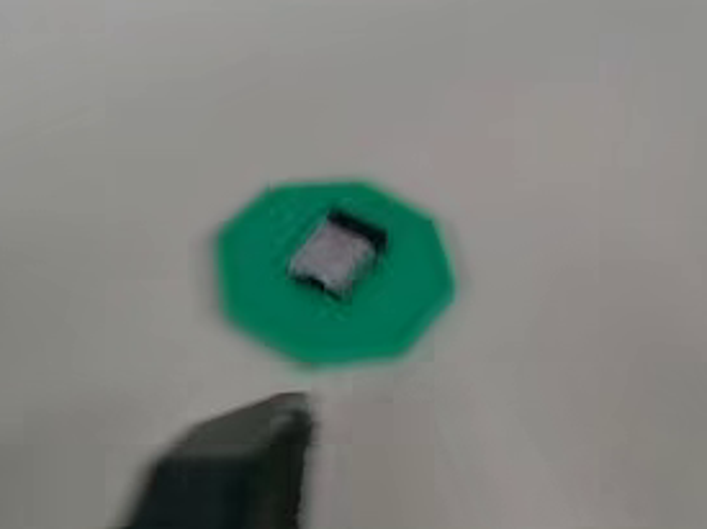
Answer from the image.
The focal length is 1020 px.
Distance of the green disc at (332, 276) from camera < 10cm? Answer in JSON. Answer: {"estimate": false}
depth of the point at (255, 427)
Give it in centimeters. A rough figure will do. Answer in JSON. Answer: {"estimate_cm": 8}
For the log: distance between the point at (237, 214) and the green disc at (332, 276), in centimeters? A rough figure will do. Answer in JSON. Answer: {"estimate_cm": 3}
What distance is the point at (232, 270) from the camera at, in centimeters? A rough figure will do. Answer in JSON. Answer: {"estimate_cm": 21}
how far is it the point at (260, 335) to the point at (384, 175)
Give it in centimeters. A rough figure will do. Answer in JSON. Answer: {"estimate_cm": 5}
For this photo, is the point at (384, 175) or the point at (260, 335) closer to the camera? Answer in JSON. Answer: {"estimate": "point at (260, 335)"}
